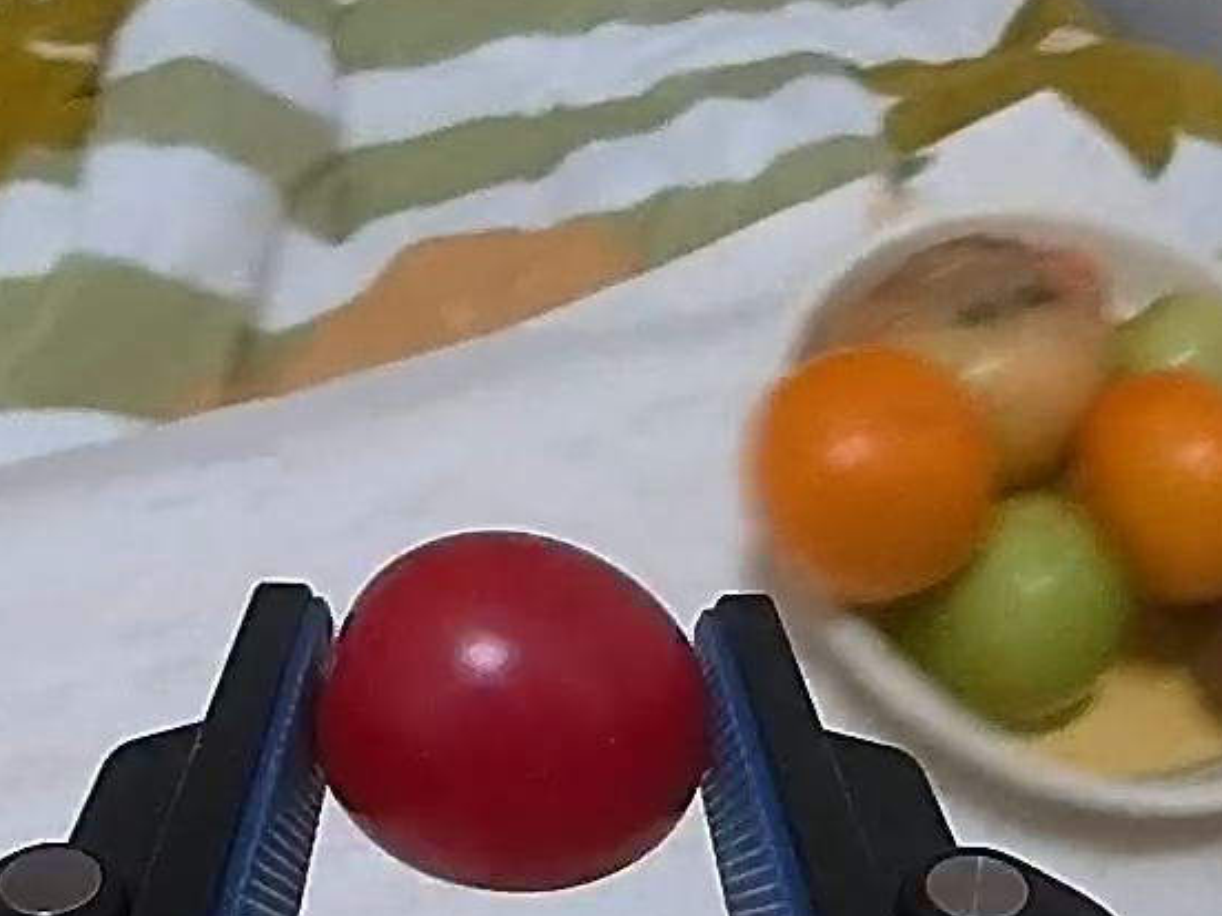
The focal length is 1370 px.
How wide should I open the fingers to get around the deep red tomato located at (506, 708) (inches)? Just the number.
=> 1.2
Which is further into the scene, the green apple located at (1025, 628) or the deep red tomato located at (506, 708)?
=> green apple
